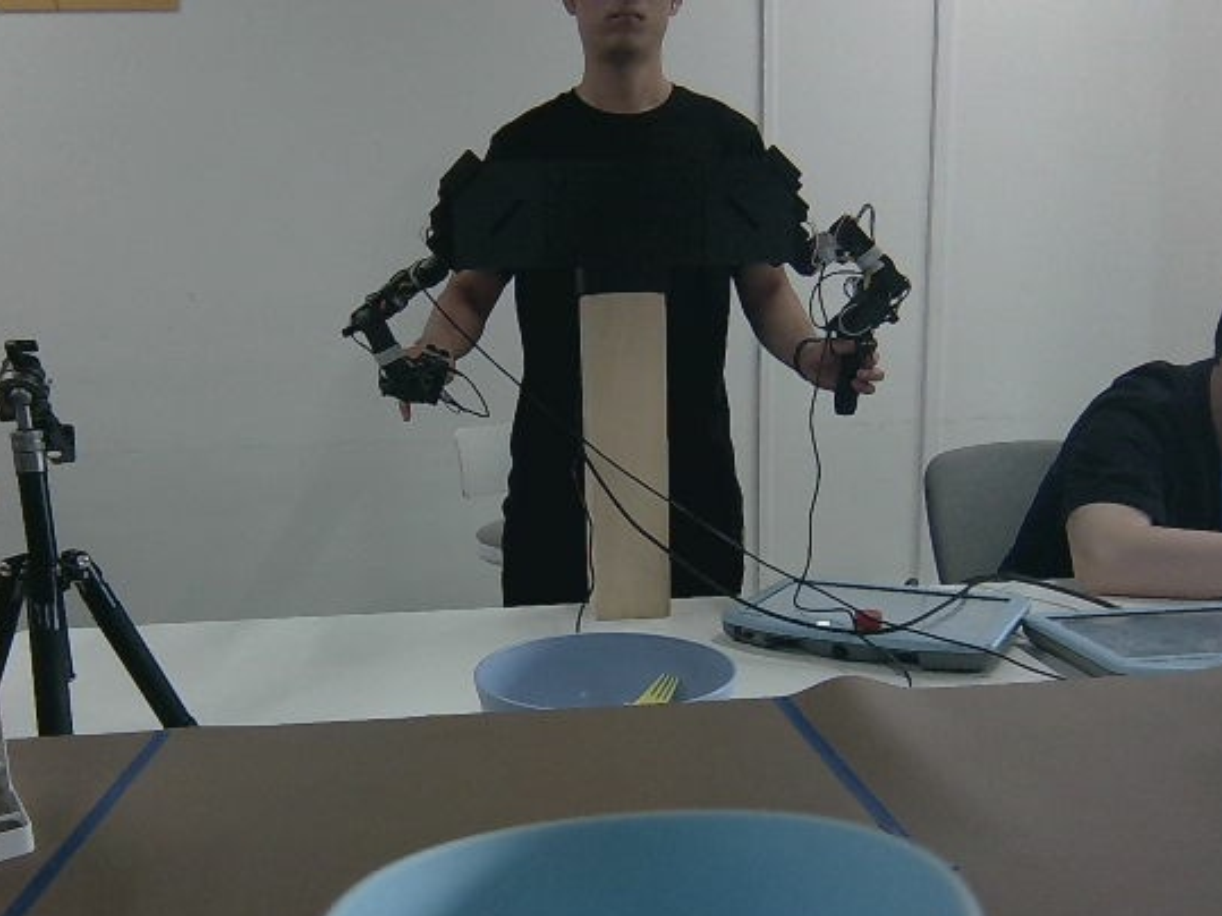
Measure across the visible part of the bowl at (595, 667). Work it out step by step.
Physical span ≈ 19.3 cm
Edge pixels: (474, 676), (732, 662)
Apparent span = √((732 - 474)² + (676 - 662)²) = 258 px
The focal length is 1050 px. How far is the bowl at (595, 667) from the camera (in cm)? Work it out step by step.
Depth = focal length × physical span / apparent span = 1050 × 19.3 / 258 = 78.5 cm
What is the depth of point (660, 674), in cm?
82.9
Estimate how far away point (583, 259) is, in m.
1.210
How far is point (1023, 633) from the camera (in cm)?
103.0
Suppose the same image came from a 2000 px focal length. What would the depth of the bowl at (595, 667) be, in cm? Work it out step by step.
Depth = focal length × physical span / apparent span = 2000 × 19.3 / 258 = 149.6 cm
